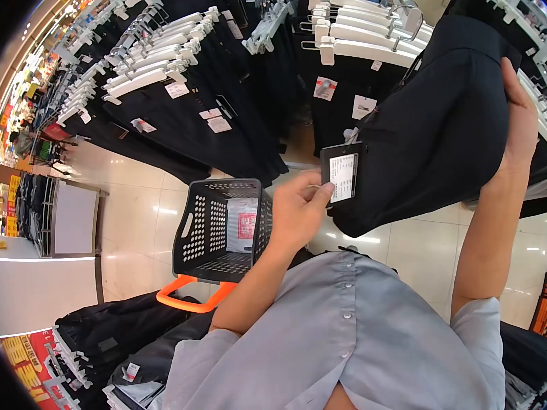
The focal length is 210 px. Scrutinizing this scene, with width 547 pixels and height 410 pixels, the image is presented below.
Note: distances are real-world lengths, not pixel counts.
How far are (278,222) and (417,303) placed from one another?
24.1cm

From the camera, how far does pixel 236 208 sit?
4.571ft

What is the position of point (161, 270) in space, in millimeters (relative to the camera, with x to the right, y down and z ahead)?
(-1002, 572, 1610)

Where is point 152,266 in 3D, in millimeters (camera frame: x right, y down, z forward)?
(-1114, 552, 1629)

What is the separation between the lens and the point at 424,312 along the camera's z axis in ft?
0.662

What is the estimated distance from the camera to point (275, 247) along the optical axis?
27.2cm

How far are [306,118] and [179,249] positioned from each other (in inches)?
43.49

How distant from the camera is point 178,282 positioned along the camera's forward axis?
28.48 inches

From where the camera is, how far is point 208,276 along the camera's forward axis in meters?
0.864

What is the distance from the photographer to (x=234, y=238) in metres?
1.331

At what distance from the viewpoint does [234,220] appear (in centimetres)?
138.7

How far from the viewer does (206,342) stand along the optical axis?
0.874 ft

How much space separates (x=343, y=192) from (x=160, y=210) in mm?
1712

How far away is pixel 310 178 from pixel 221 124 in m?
0.405

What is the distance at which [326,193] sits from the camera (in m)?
0.268

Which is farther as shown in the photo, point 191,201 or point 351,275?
point 191,201

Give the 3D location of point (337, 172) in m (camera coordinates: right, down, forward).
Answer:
(0.083, -0.043, 0.266)

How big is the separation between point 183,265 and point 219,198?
52.0cm

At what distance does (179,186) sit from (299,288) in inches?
60.65
